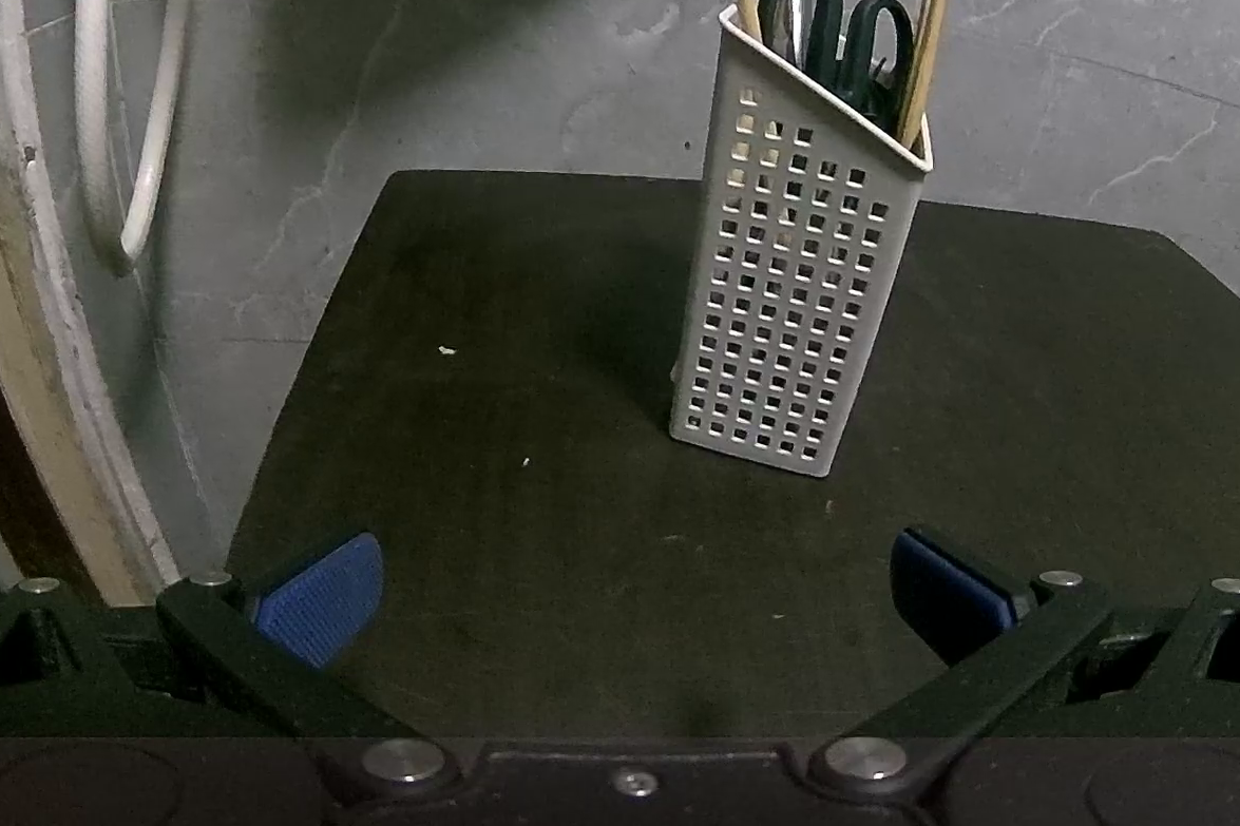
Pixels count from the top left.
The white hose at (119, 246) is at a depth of 37 cm.
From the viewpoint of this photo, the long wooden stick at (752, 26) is 25 cm away.
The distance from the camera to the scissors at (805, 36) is 28 cm.
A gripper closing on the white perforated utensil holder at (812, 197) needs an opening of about 7 cm.
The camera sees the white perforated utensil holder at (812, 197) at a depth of 25 cm.
